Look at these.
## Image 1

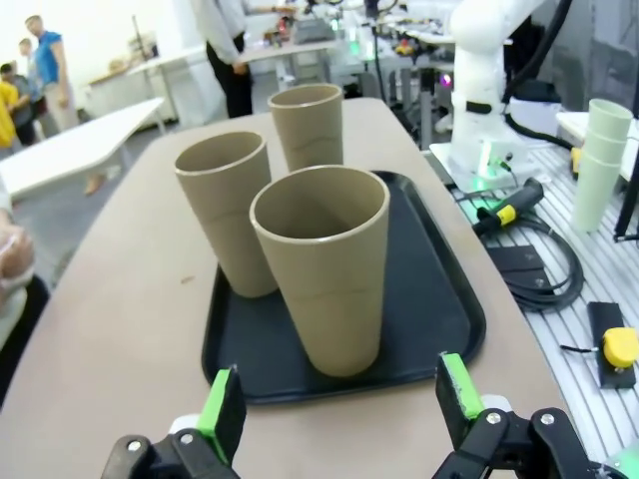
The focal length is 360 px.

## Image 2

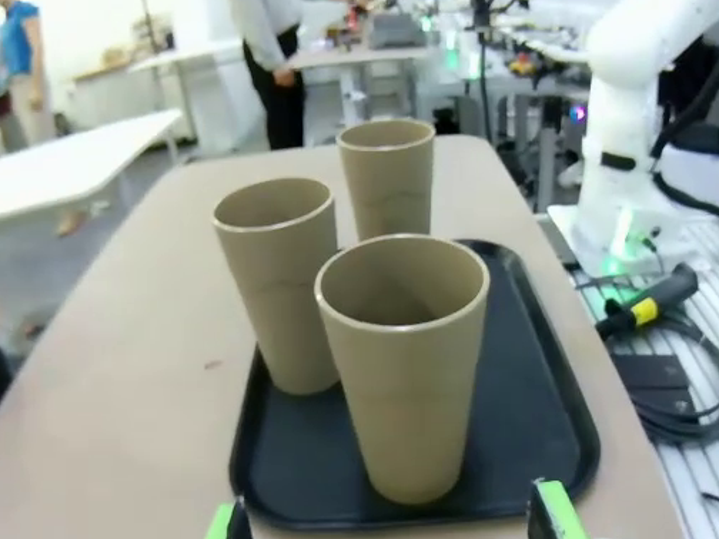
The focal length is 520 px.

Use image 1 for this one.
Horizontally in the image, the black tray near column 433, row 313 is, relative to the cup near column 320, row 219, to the right.
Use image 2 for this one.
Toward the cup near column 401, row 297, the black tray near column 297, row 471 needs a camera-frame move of 0.07 meters right, 0.12 meters up and 0.06 meters back.
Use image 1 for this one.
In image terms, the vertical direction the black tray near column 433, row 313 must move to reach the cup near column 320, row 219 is up.
